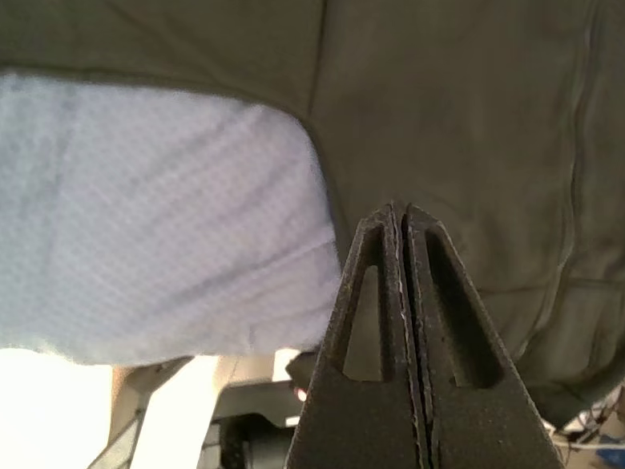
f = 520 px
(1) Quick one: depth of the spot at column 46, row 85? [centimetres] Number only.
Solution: 29.5
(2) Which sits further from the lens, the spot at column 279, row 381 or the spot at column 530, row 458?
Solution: spot at column 279, row 381
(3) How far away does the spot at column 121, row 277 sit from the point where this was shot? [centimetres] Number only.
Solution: 33.7
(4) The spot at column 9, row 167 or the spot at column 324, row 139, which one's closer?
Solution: spot at column 9, row 167
